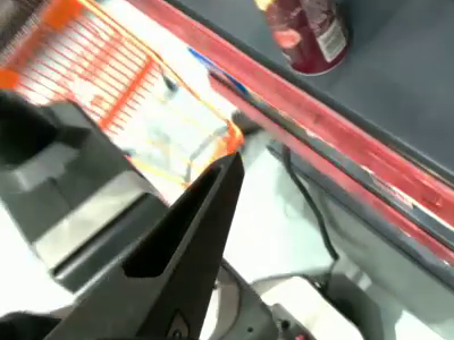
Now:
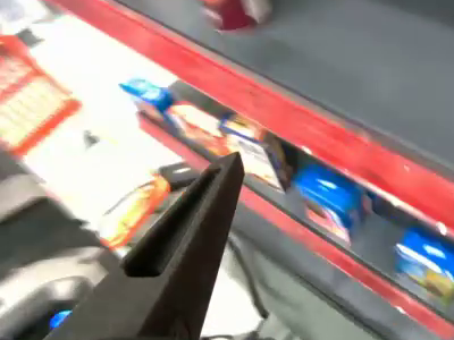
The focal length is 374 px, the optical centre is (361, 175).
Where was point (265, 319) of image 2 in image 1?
[335, 259]
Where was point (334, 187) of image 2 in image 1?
hidden
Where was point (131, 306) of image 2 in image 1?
on the gripper
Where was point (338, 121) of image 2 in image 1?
[401, 153]
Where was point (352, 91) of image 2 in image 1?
[415, 117]
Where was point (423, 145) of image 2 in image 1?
out of view
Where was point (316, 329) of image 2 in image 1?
[381, 268]
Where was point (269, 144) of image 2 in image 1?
hidden
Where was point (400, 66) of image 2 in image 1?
out of view
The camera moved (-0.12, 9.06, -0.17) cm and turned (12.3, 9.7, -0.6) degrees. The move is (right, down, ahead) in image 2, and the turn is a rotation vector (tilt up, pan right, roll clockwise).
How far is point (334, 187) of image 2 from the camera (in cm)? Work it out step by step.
Match in image 1: hidden, so can't triangulate
Depth ≈ 57.2 cm
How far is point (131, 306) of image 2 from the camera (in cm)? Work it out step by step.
Match in image 1: it moves with the camera, so can't triangulate
Depth ≈ 6.8 cm
